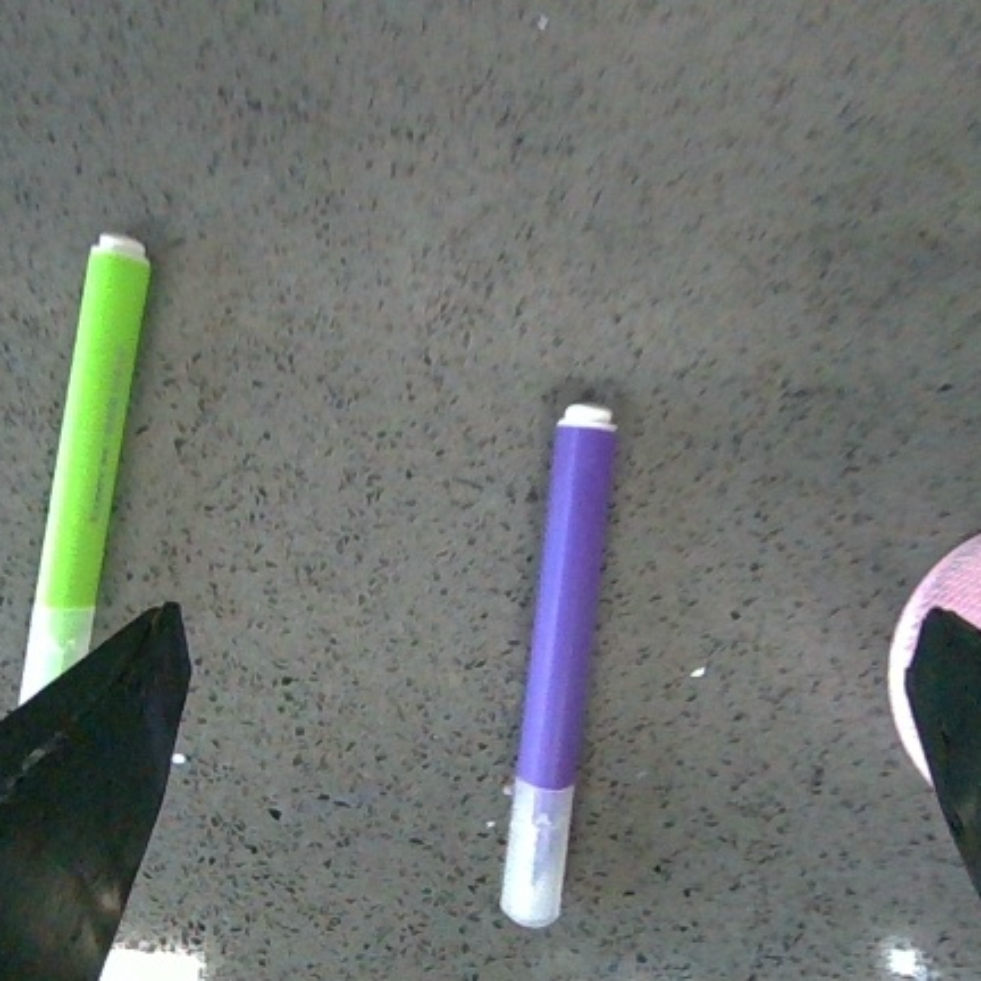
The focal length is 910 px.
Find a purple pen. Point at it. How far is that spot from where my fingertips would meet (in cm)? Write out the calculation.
Where the fingertips would meet: pixel (538, 645), depth ≈ 10.2 cm
Purple pen: pixel (566, 600), depth ≈ 23.0 cm
Ahead = object depth - fingertip depth = 23.0 - 10.2 = 12.8 cm
Right of the fingertips ≈ 1.8 cm
Down from the fingertips ≈ 1.6 cm
Total distance = √(ahead² + right² + down²) = √(12.8² + 1.8² + 1.6²) = 13.0 cm
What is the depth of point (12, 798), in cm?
6.8
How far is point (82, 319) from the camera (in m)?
0.233
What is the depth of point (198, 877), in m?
0.236
